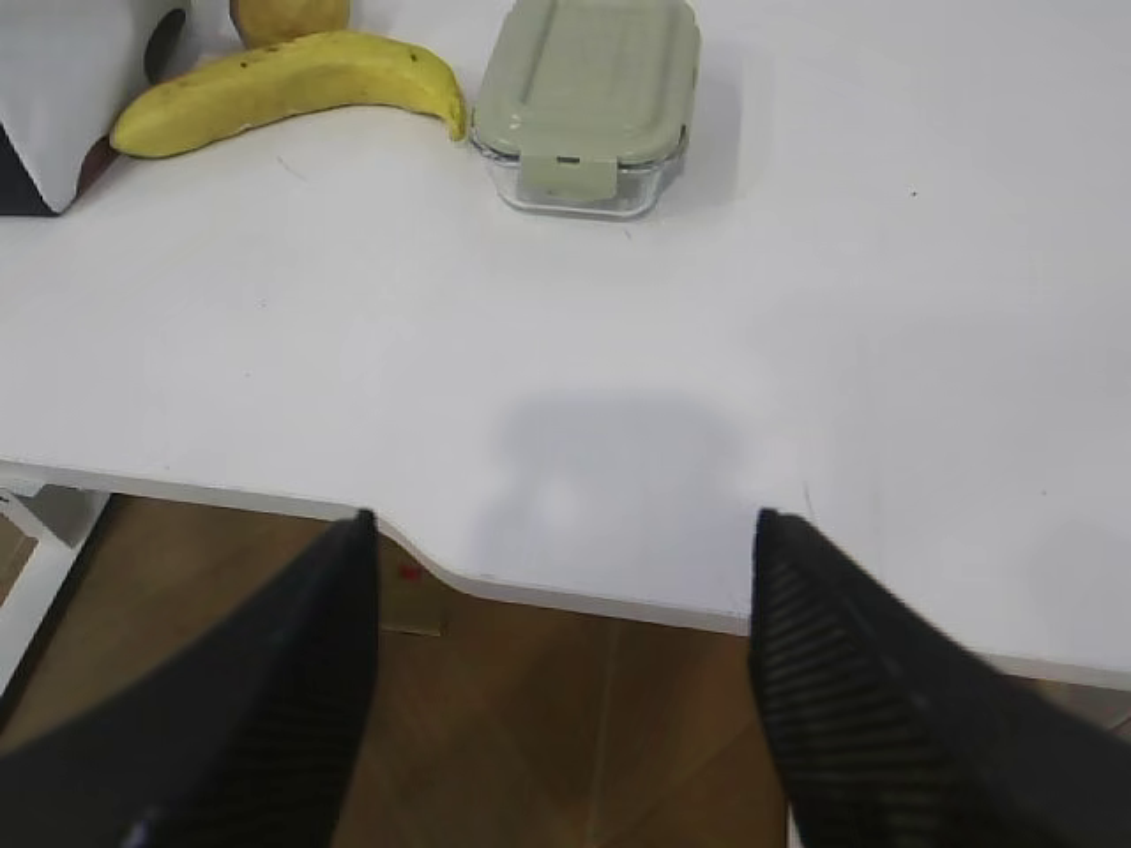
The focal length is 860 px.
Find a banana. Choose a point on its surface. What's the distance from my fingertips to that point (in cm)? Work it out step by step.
Where the fingertips would meet: at (561, 573), depth ≈ 12.1 cm
Banana: at (315, 71), depth ≈ 48.8 cm
Ahead = object depth − fingertip depth = 48.8 − 12.1 = 36.7 cm
Right of the fingertips ≈ -14.1 cm
Down from the fingertips ≈ -20.5 cm
Total distance = √(ahead² + right² + down²) = √(36.7² + (-14.1)² + (-20.5)²) = 44.3 cm
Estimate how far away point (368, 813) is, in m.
1.044
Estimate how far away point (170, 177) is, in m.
0.483
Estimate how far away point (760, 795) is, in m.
1.048
